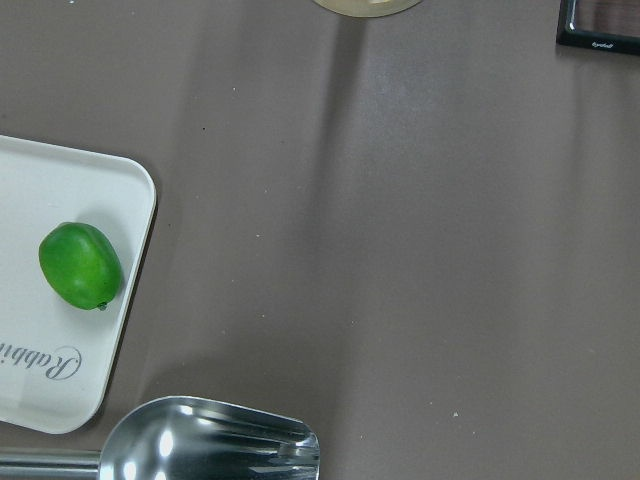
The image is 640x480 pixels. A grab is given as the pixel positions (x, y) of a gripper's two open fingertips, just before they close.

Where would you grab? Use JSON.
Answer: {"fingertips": [[71, 315], [112, 220]]}

